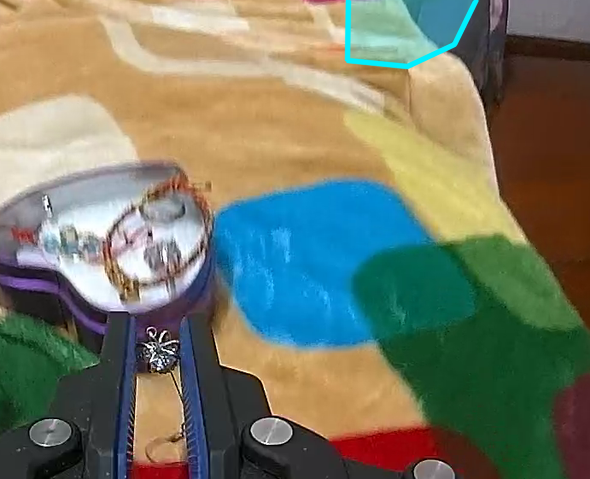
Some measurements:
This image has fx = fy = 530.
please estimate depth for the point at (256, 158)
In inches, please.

11.4

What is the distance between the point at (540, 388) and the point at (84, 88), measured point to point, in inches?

12.5

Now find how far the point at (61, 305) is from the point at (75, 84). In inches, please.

7.7

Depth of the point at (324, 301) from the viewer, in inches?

8.8

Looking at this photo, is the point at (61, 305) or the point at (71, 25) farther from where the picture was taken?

point at (71, 25)

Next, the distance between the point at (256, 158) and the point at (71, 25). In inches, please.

8.1

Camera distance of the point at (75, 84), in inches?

12.6

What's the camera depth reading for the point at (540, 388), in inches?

8.1

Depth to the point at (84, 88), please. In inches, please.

12.6

